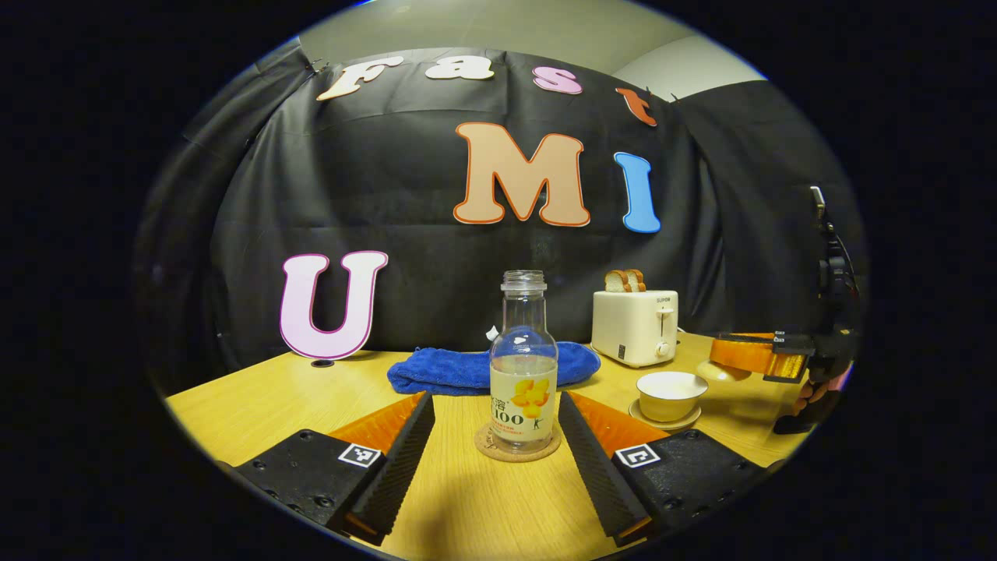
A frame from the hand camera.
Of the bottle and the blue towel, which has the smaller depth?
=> the bottle
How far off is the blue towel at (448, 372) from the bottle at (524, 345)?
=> 0.212 m
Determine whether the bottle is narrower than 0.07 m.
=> yes
